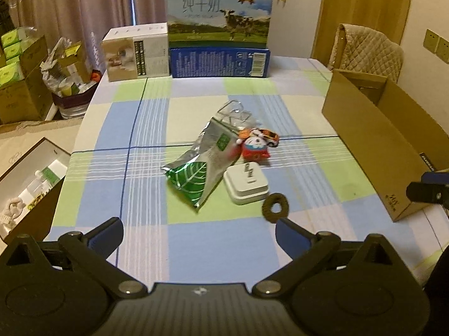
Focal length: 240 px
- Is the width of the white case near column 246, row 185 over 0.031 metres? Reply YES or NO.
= YES
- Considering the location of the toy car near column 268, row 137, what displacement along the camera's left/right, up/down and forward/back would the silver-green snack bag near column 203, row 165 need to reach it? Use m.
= right: 0.128 / up: 0.054 / forward: 0.085
